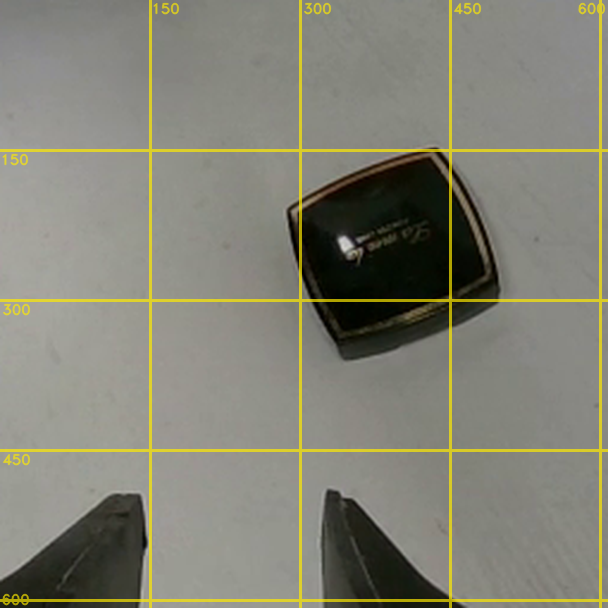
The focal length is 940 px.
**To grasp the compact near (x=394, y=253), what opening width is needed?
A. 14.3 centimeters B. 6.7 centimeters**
B. 6.7 centimeters

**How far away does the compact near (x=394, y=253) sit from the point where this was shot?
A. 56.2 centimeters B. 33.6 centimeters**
B. 33.6 centimeters

